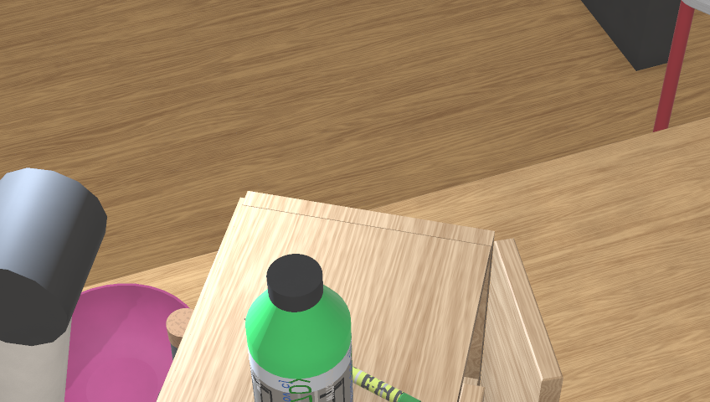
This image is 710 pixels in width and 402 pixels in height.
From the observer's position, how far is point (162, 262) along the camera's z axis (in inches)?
98.07

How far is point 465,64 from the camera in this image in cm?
288.5

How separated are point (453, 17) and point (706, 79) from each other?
599mm

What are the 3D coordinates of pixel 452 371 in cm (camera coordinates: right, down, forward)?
(6.1, 10.6, 79.3)

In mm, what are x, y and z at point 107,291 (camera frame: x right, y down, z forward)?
(-270, 98, 1388)

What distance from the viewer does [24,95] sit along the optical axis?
283.4cm

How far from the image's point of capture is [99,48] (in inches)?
115.90

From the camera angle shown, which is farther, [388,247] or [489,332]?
[489,332]

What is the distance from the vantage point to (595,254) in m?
1.49

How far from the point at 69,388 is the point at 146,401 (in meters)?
0.09

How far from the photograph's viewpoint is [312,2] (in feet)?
10.00

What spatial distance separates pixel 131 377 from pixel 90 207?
557mm

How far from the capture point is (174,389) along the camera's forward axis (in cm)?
78.7

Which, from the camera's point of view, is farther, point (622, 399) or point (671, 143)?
point (671, 143)

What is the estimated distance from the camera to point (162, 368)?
1.38 meters

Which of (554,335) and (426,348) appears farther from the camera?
(554,335)

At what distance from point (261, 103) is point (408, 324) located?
202.2 centimetres
